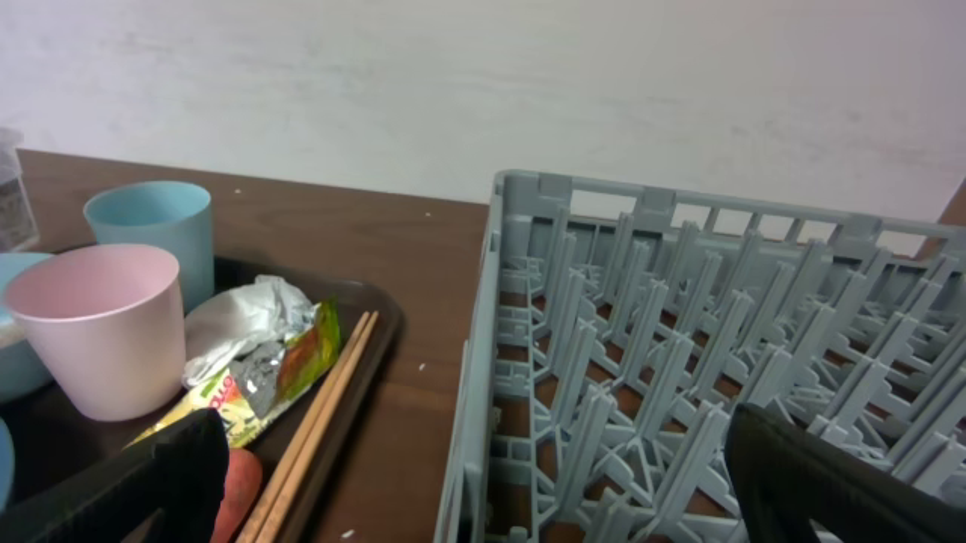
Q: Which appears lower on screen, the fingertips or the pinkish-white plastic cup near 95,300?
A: The fingertips.
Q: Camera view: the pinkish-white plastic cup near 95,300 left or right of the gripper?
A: Left.
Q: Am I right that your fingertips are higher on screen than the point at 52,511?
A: Yes.
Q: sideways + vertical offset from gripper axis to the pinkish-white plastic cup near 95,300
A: Left 0.229 m, down 0.066 m.
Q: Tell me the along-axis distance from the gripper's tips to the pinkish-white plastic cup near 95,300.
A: Approximately 0.181 m.
